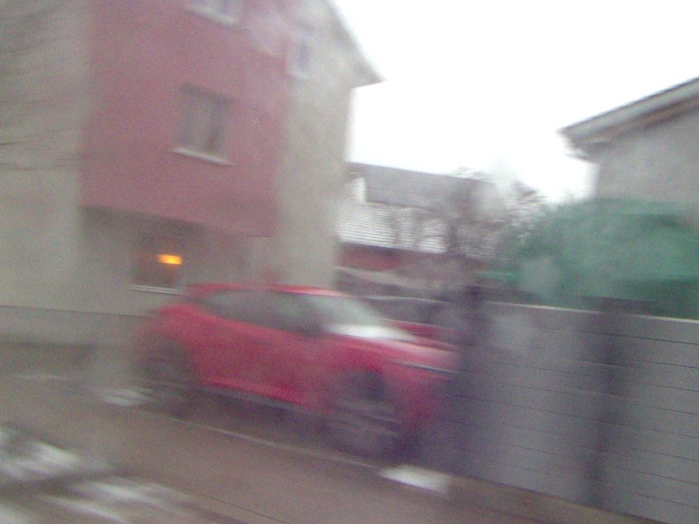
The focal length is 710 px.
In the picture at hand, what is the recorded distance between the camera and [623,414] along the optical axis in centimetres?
468

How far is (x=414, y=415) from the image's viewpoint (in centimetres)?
667

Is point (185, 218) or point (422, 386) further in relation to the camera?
point (185, 218)

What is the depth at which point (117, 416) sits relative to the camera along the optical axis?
26.2ft

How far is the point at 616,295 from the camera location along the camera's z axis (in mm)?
5786

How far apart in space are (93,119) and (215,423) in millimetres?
8736

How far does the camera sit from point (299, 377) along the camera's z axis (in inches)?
288

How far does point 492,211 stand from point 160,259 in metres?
10.7

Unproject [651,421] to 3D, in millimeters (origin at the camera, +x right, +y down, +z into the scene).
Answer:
(2086, 1058, 4617)

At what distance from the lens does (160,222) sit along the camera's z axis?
15.5 m

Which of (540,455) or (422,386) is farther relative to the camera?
(422,386)

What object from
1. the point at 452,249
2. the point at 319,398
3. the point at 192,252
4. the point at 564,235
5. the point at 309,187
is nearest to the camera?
the point at 564,235

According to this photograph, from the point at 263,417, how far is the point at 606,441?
15.7 ft

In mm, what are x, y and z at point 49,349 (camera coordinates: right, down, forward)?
(-5805, 1689, 14430)

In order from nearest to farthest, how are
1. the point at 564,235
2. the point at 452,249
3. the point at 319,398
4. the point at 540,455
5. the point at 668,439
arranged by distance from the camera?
the point at 668,439 < the point at 540,455 < the point at 564,235 < the point at 319,398 < the point at 452,249

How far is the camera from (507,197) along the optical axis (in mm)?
27705

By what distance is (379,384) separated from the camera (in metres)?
6.79

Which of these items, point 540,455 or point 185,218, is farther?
point 185,218

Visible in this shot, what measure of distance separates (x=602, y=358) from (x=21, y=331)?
40.8ft

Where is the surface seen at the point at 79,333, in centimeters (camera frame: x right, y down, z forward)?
(-542, 142, 1493)

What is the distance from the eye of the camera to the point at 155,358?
334 inches

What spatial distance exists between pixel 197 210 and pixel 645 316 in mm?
11591

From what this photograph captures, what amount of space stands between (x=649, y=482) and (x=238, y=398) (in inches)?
179
